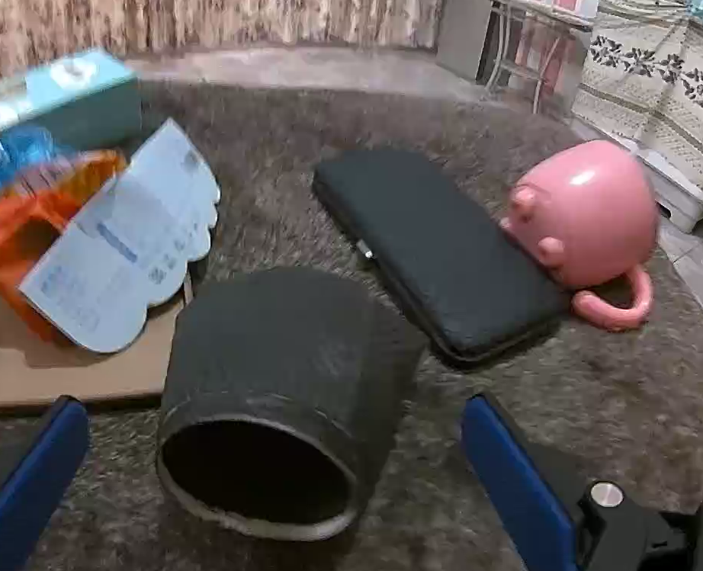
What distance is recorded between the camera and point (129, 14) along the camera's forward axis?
1770mm

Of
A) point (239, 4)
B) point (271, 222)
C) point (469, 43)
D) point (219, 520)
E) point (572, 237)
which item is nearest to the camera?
point (219, 520)

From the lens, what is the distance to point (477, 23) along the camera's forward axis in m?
2.294

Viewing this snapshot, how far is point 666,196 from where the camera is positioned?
158.5 centimetres

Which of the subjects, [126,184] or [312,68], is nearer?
[126,184]

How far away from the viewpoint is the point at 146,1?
5.833ft

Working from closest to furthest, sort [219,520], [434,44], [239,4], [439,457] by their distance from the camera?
[219,520] → [439,457] → [239,4] → [434,44]

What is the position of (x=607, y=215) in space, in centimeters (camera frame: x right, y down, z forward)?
(13.4, -3.3, 21.5)

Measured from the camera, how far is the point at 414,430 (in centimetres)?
17.1

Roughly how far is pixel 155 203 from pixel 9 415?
0.114 m

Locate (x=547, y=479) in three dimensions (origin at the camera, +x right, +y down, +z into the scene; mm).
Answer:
(40, 38, 81)

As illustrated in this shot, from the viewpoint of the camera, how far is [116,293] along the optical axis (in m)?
0.176

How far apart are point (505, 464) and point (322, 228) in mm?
182

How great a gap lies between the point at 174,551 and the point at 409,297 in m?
0.145

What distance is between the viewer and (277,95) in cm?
35.1

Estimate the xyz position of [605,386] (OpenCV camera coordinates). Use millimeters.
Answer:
(123, 48, 199)

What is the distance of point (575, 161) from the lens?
229mm

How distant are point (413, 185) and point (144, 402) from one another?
0.192m

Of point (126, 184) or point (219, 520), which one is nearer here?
point (219, 520)

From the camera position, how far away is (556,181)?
22.6cm

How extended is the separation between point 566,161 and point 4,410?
0.287 metres

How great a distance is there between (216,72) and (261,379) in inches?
84.68
